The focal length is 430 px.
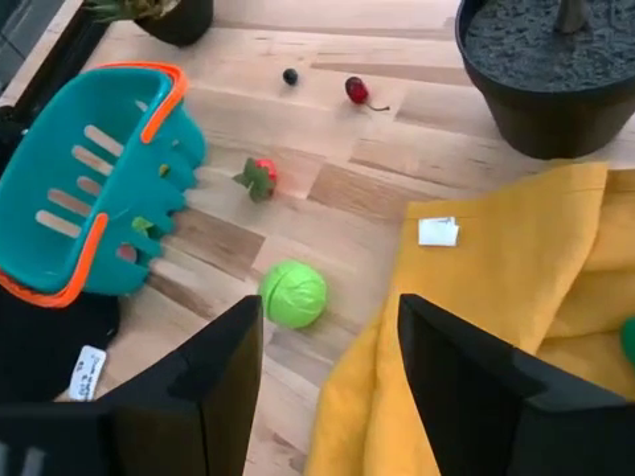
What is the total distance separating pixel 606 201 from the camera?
0.269 meters

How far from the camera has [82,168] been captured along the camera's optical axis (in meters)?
0.457

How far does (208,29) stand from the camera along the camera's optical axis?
53.8cm

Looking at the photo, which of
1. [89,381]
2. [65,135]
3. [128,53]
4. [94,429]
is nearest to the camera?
[94,429]

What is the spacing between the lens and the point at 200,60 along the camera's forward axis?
521mm

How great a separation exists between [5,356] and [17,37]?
11.151 feet

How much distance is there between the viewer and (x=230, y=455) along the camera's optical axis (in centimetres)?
7.5

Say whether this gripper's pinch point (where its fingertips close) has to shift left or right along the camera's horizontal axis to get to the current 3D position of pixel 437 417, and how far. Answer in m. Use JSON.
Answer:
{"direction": "right", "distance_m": 0.018}

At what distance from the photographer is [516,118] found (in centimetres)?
26.5

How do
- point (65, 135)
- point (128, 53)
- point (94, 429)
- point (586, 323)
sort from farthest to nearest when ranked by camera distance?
1. point (128, 53)
2. point (65, 135)
3. point (586, 323)
4. point (94, 429)

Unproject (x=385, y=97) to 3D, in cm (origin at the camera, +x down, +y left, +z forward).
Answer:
(-12.6, -6.1, 38.8)

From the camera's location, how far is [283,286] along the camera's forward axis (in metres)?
0.307

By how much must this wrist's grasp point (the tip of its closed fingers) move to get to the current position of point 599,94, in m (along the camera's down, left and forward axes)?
(-0.090, -0.135, 0.109)

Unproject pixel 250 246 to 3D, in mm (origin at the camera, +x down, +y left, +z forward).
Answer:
(8, 60, 382)

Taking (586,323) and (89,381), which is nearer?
(586,323)

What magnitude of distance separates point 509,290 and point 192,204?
0.302 meters

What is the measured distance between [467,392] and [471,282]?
0.221m

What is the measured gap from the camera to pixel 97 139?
46.6cm

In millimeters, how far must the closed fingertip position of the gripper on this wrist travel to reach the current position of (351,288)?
223

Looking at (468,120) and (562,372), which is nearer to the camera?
(562,372)

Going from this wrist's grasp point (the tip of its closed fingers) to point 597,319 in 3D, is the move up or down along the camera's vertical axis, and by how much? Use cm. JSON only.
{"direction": "down", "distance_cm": 2.8}

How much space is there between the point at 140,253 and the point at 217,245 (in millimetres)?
74

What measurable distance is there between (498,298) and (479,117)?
15.4 cm

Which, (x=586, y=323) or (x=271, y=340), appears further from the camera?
(x=271, y=340)

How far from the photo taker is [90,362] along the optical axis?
0.399 m

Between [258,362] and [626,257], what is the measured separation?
0.232 meters

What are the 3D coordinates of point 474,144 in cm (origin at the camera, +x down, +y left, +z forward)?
(-7.2, -12.1, 33.8)
